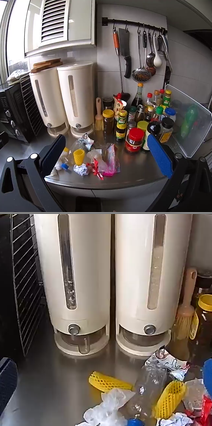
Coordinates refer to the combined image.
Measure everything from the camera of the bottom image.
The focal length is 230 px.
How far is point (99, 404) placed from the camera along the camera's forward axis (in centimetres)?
46.8

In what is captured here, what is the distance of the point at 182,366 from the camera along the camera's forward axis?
50.0 cm

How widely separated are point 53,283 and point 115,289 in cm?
14.9

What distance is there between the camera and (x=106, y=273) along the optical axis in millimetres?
494

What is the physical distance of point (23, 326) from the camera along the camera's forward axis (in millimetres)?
550

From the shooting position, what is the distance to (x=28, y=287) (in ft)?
1.806

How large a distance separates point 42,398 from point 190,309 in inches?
16.93

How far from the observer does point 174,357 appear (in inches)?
22.61

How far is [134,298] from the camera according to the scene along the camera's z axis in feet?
1.609

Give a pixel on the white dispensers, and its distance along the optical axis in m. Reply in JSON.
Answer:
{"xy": [93, 266], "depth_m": 0.452}

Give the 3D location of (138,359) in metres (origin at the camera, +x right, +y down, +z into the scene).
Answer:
(0.082, 0.103, 0.572)

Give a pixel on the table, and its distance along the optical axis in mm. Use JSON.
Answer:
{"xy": [52, 382], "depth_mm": 515}

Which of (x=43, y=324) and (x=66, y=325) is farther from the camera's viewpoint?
(x=43, y=324)

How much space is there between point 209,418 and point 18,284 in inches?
19.11

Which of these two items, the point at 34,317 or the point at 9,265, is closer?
the point at 9,265

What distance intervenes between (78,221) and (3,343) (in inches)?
12.67

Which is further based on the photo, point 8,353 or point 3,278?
point 8,353

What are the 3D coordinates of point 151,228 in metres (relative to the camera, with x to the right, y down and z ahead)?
(0.082, -0.164, 0.383)

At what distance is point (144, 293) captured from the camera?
1.544ft
